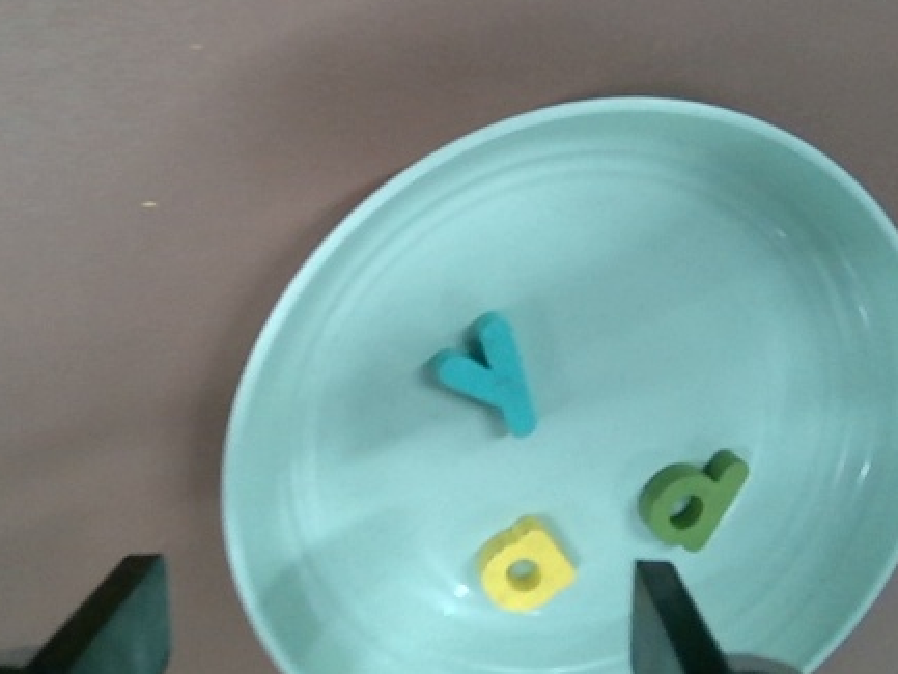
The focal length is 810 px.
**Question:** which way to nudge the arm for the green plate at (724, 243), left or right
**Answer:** right

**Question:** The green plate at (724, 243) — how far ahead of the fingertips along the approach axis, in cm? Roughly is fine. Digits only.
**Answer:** 7

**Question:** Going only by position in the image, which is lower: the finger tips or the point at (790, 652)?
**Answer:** the point at (790, 652)

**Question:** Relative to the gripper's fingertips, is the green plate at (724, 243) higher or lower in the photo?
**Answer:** higher

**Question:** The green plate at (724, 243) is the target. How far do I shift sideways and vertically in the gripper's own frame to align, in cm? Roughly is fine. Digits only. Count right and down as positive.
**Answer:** (9, -6)

